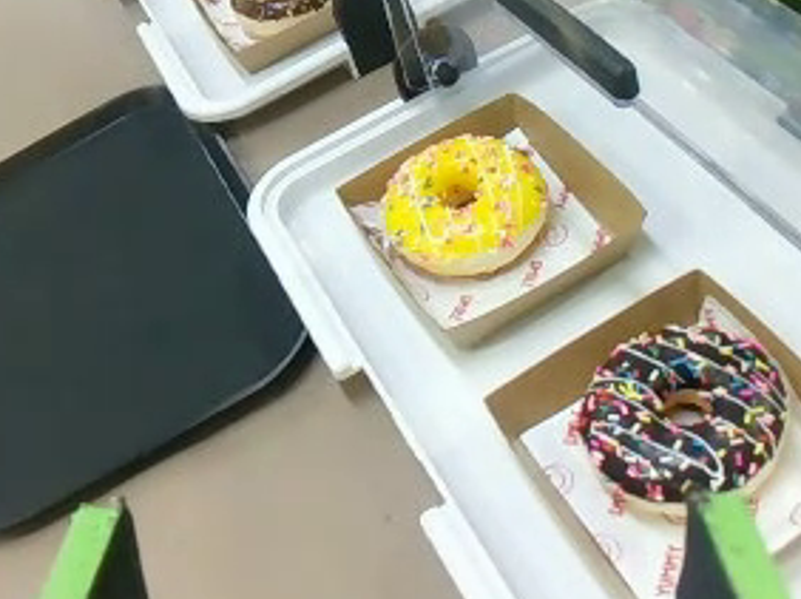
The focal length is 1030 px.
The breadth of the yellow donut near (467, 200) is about 92 mm.
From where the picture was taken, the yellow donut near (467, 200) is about 585 mm away.
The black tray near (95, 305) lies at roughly 653 mm from the camera.
